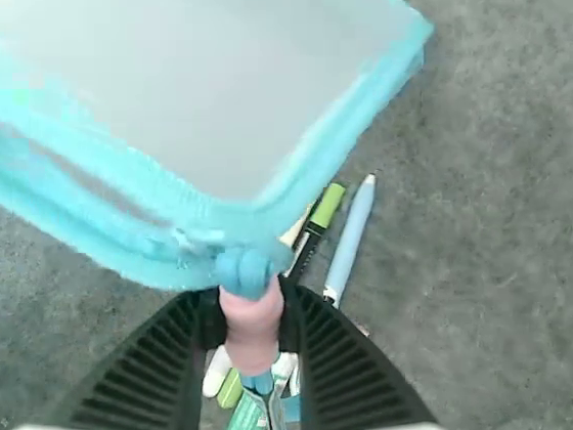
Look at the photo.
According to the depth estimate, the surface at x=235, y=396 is 25.3 cm from the camera.
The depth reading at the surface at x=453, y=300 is 26.9 cm.
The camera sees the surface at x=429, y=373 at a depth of 26.7 cm.
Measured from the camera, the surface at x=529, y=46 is 27.5 cm away.
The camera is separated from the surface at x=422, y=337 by 26.8 cm.
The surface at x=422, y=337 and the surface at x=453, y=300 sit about 2.8 cm from each other.
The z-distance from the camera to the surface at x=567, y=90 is 27.5 cm.
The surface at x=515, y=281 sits 27.1 cm from the camera.
